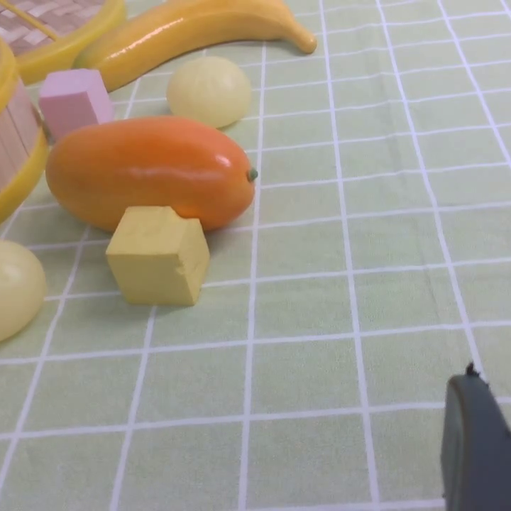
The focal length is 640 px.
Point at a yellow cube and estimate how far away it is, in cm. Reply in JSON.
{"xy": [157, 253], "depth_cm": 29.1}
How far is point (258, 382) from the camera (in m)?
0.27
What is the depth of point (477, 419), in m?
0.10
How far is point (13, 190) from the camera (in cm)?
38.4
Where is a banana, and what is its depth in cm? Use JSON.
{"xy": [185, 25], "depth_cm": 48.7}
